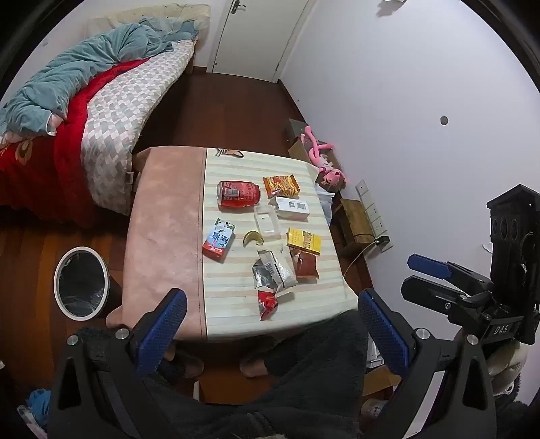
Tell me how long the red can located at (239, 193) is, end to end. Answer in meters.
Lengthwise, the red can located at (239, 193) comes in at around 0.114 m.
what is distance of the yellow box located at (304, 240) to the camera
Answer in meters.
The depth at the yellow box located at (304, 240) is 0.568 m.
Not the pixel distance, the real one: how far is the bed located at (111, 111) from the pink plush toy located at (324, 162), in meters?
The bed located at (111, 111) and the pink plush toy located at (324, 162) are 1.196 m apart.
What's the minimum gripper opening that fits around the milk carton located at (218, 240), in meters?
The milk carton located at (218, 240) measures 0.054 m across.
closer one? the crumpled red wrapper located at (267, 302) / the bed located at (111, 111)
Comparing how far the crumpled red wrapper located at (267, 302) and the bed located at (111, 111) are from the camera, the nearer is the crumpled red wrapper.
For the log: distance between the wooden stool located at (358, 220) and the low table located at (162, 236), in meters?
As the crow flies, the wooden stool located at (358, 220) to the low table located at (162, 236) is 0.960 m.
